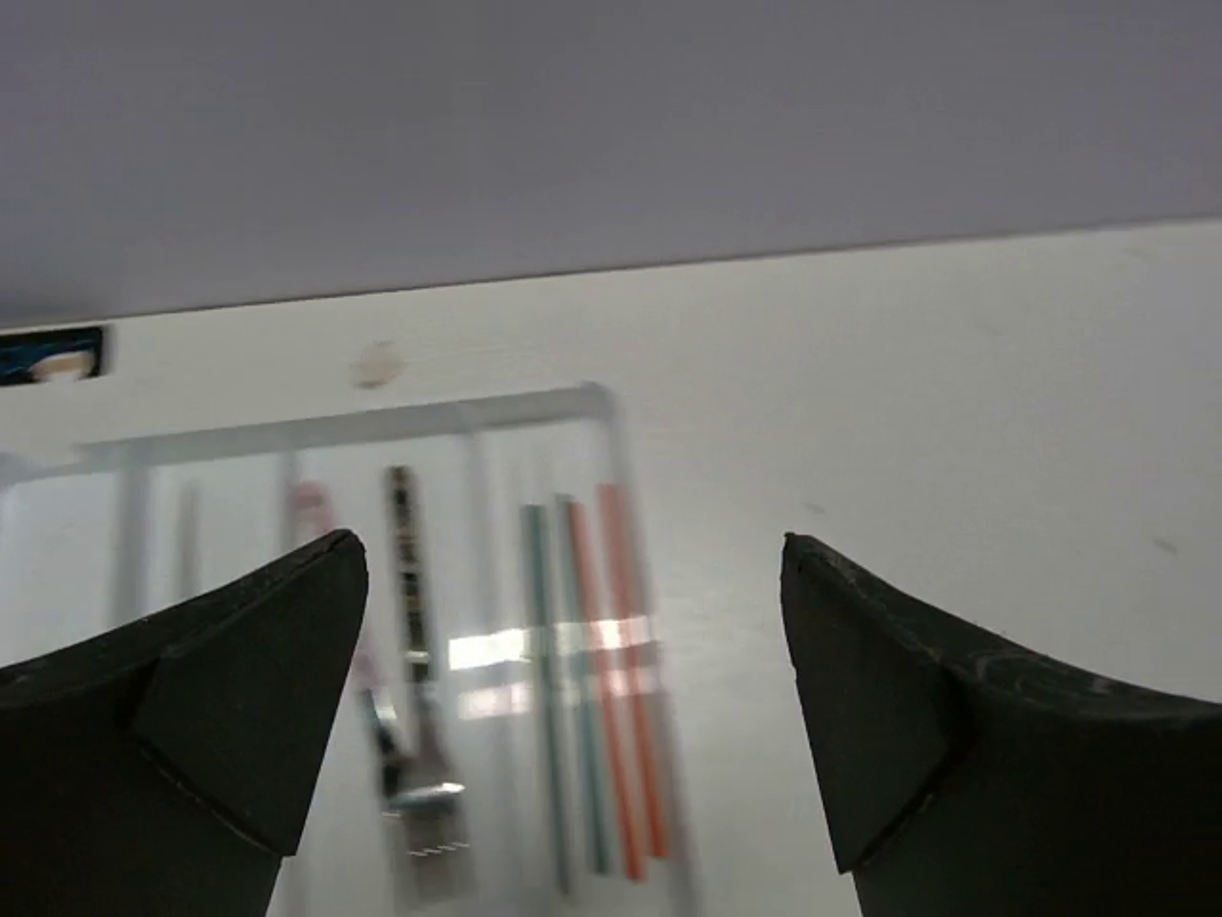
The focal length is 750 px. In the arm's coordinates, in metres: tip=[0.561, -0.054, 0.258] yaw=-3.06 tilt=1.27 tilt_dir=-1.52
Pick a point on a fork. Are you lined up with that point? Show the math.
Fork: pixel (424, 734)
Going straight down, the gripper lands at: (550, 683)
Offset right in the image ≈ -0.060 m
Offset up in the image ≈ -0.025 m
Image right, in the arm's axes = (cos(yaw), sin(yaw)) = (cos(-3.06), sin(-3.06)) = (-0.997, -0.082)
Image up, in the arm's axes = (-sin(yaw), cos(yaw)) = (0.082, -0.997)
Move = offset right · image right + offset up · image up = -0.060 · (-0.997, -0.082) + (-0.025) · (0.082, -0.997) = (0.058, 0.030) m
Goal = tip + move = (0.561, -0.054) + (0.058, 0.030) = (0.619, -0.024) m
Length of the move = √(0.058² + 0.030²) = 0.065 m
Lined up (within 0.02 m)? 0.065 ≥ 0.02, so no
